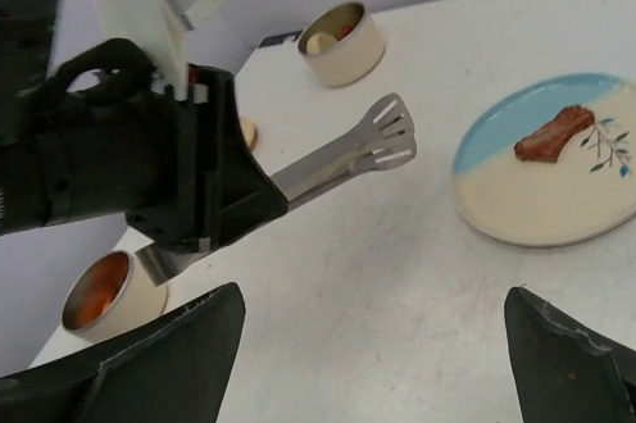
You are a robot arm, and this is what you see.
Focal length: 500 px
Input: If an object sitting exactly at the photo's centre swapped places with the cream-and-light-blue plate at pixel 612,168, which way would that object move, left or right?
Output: right
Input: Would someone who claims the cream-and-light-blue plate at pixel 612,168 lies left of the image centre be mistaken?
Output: yes
